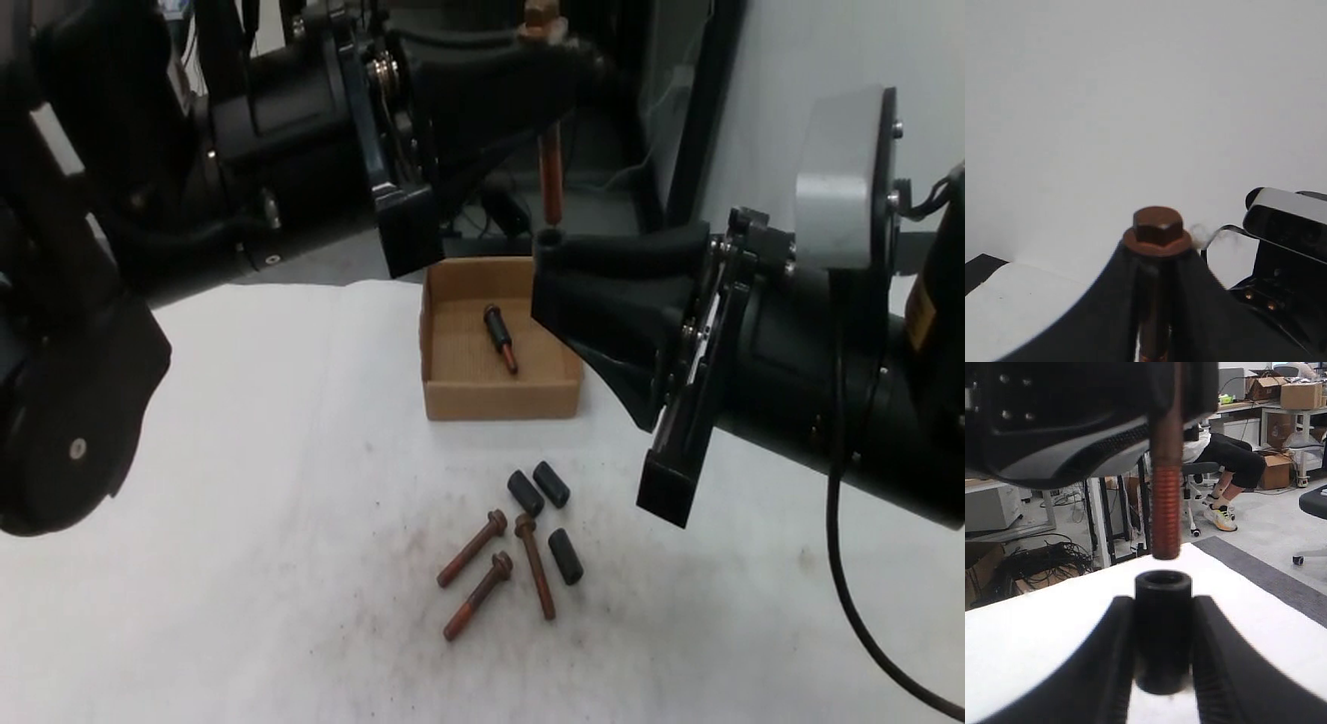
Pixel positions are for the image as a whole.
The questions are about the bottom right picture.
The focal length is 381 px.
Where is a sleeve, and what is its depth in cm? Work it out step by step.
Location: (1163, 637)
Opposite edges: (1162, 570), (1162, 695)
Span in pixels = 695 - 570 = 125 px
Actual span ≈ 3.5 cm
Depth = focal length * actual span / span in pixels = 381 * 3.5 / 125 = 10.7 cm
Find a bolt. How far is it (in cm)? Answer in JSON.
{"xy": [1166, 490], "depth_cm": 10.2}
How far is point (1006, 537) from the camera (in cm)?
283.7
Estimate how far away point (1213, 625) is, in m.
0.096
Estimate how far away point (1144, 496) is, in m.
2.481
